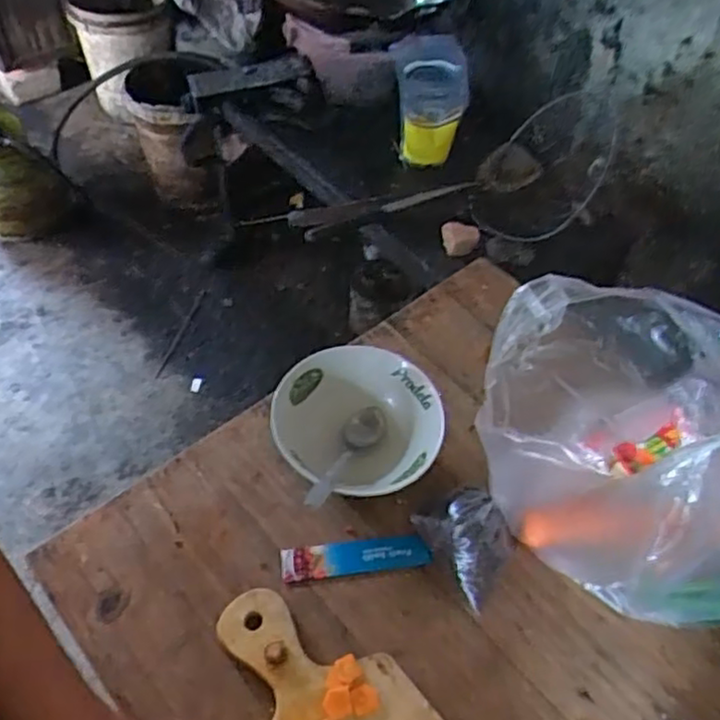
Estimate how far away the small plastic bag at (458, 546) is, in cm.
61.5
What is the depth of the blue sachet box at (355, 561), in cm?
62.6
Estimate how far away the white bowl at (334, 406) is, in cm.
67.3
